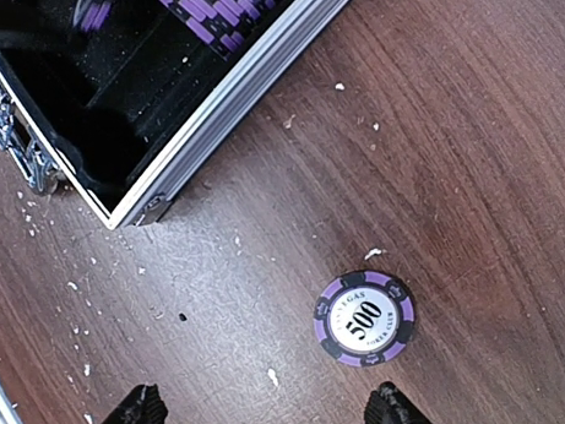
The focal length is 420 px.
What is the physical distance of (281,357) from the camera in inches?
6.68

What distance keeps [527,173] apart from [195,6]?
0.452 feet

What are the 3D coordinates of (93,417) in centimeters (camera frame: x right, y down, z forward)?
(-10.3, 11.7, 19.7)

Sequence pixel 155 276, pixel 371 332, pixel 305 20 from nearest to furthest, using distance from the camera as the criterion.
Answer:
pixel 305 20 → pixel 371 332 → pixel 155 276

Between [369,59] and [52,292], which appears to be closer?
[369,59]

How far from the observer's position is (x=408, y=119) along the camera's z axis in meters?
0.154

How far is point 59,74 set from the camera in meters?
0.172

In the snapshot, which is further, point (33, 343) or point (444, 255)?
point (33, 343)

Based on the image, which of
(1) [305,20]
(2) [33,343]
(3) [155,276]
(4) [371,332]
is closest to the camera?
(1) [305,20]

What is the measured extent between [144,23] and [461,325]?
0.189 metres

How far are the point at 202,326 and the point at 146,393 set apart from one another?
92 millimetres

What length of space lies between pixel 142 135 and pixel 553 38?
0.183m

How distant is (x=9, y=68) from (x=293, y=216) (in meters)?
0.148

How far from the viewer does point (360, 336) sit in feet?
0.520

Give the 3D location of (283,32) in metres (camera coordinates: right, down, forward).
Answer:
(0.001, -0.060, 0.132)

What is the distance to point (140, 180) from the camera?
0.144 m

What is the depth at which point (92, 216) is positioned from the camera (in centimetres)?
19.0

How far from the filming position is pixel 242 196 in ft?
0.560

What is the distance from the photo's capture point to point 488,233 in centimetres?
14.8

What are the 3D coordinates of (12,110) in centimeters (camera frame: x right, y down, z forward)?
(-13.8, -5.0, 17.7)

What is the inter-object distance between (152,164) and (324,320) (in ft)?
0.292

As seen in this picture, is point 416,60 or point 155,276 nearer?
point 416,60

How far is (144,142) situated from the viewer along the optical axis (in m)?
0.174
